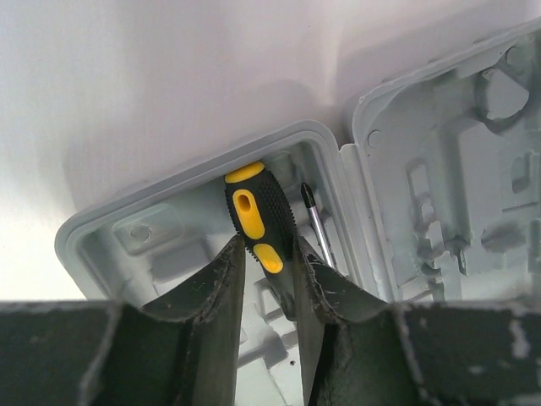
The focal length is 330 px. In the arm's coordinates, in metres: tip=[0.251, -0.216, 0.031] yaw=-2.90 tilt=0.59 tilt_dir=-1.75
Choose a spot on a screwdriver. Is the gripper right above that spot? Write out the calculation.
Screwdriver: pixel (258, 205)
Where the gripper would land: (268, 244)
Offset right in the picture ≈ -0.005 m
Offset up in the picture ≈ 0.021 m
Picture right, in the arm's axes = (cos(yaw), sin(yaw)) = (cos(-2.90), sin(-2.90)) = (-0.971, -0.239)
Picture up, in the arm's axes = (-sin(yaw), cos(yaw)) = (0.239, -0.971)
Move = offset right * picture right + offset up * picture up = -0.005 * (-0.971, -0.239) + 0.021 * (0.239, -0.971) = (0.010, -0.019) m
New position = tip + move = (0.251, -0.216) + (0.010, -0.019) = (0.261, -0.235) m
Length of the move = sqrt(0.010^2 + (-0.019)^2) = 0.021 m
Lined up (within 0.02 m)? 0.021 >= 0.02, so no
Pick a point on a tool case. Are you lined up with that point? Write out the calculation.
Tool case: pixel (427, 199)
Where the gripper would land: (268, 244)
Offset right in the picture ≈ 0.094 m
Offset up in the picture ≈ 0.008 m
Picture right, in the arm's axes = (cos(yaw), sin(yaw)) = (cos(-2.90), sin(-2.90)) = (-0.971, -0.239)
Picture up, in the arm's axes = (-sin(yaw), cos(yaw)) = (0.239, -0.971)
Move = offset right * picture right + offset up * picture up = 0.094 * (-0.971, -0.239) + 0.008 * (0.239, -0.971) = (-0.089, -0.030) m
New position = tip + move = (0.251, -0.216) + (-0.089, -0.030) = (0.162, -0.246) m
Length of the move = sqrt((-0.089)^2 + (-0.030)^2) = 0.094 m
Lined up (within 0.02 m)? 0.094 >= 0.02, so no
